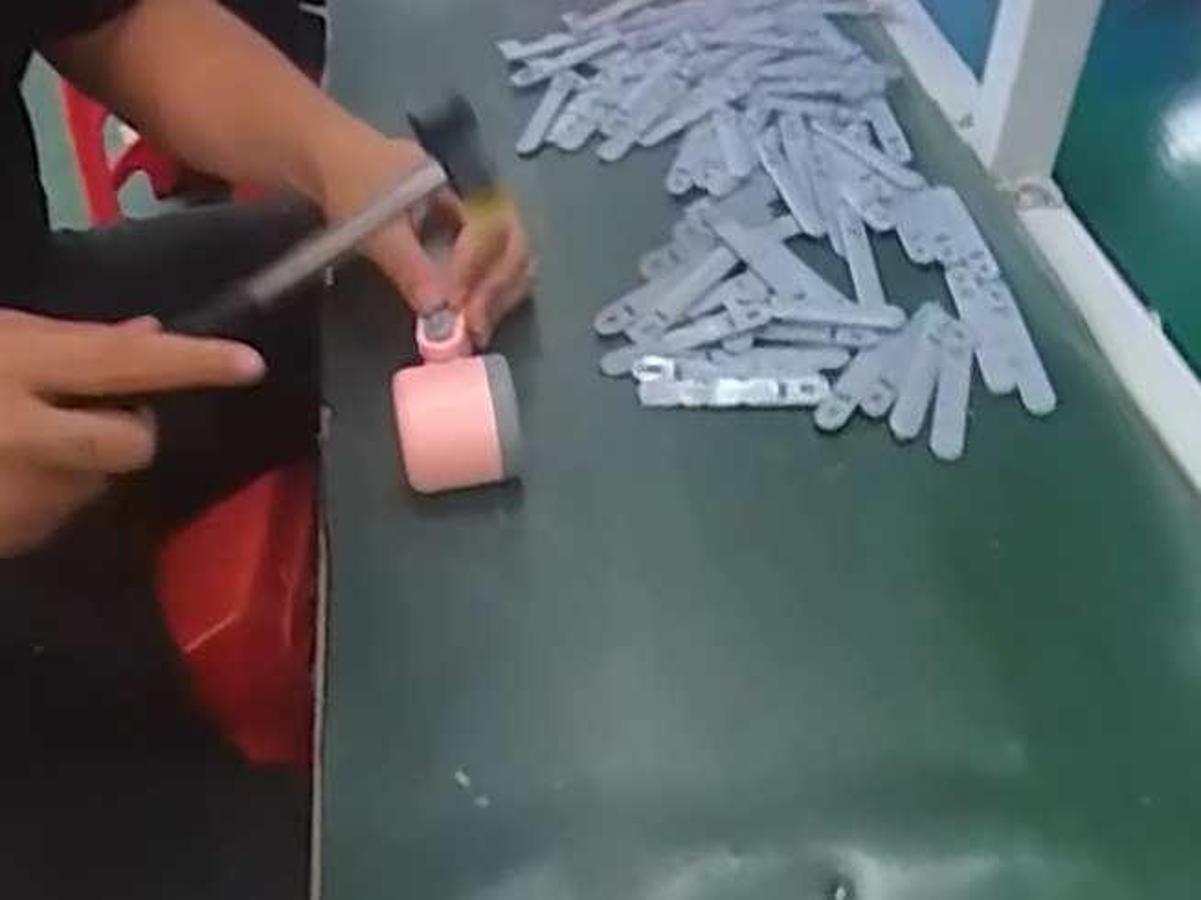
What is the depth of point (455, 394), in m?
0.547
